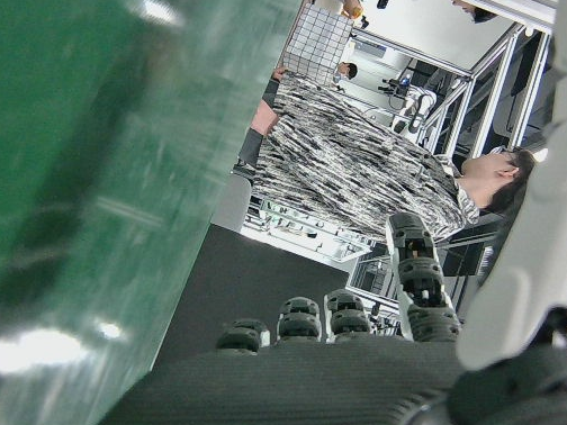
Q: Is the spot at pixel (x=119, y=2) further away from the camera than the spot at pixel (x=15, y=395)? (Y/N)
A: N
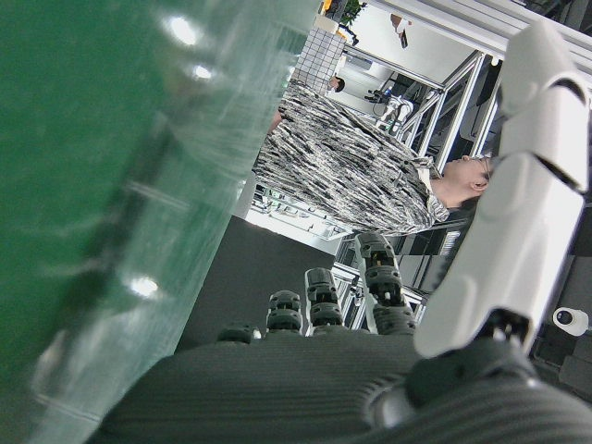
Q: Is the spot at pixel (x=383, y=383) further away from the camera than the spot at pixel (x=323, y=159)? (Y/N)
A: N
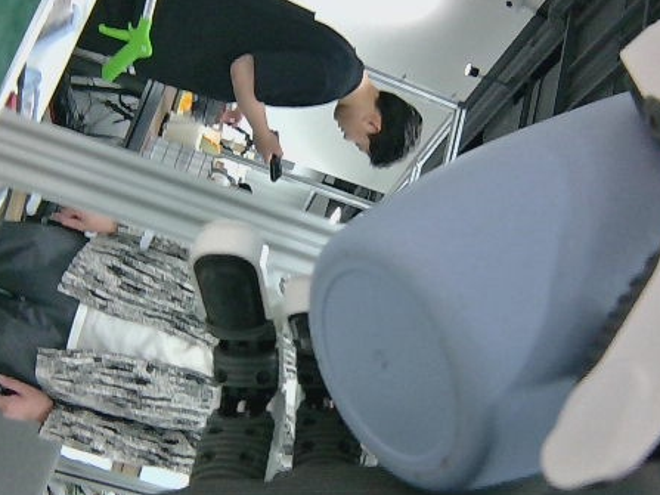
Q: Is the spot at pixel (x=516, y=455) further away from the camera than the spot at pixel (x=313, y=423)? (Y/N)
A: N
